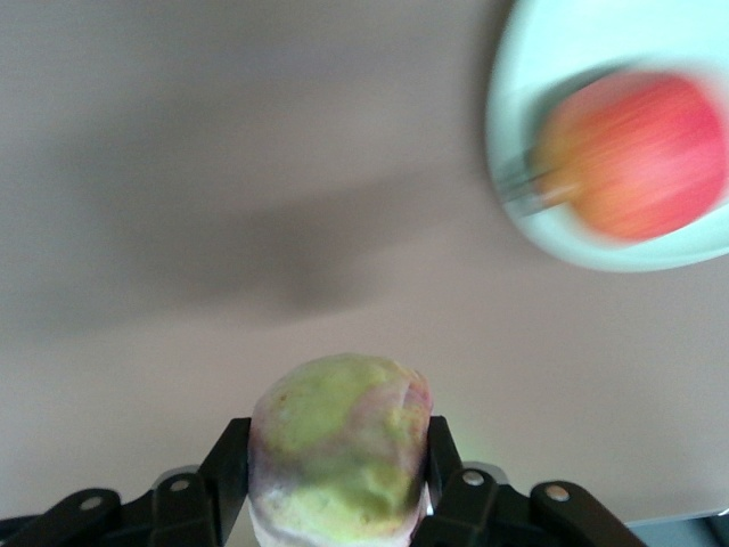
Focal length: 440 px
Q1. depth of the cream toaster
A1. cream toaster not visible

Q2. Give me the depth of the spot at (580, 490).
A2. 10.5cm

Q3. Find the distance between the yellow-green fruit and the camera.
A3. 12.9cm

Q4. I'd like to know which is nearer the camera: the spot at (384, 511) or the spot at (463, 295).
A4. the spot at (384, 511)

